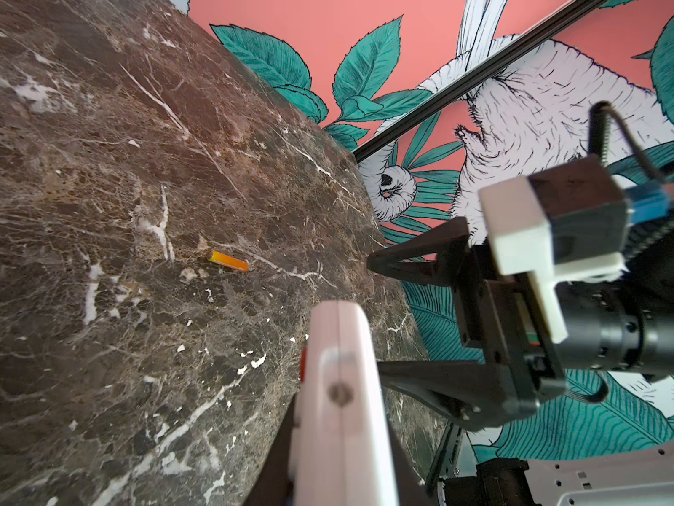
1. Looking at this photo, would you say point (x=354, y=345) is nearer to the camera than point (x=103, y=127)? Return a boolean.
True
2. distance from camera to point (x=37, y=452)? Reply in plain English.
I'd estimate 144 mm.
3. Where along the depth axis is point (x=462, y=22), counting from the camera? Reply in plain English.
Estimated at 630 mm.
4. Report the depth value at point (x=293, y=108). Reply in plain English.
Roughly 604 mm.
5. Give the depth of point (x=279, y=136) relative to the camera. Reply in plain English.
It's about 496 mm away.
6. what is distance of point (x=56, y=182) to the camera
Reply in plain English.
The camera is 191 mm from point (x=56, y=182).
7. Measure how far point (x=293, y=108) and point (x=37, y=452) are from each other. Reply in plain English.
Straight line: 605 mm.
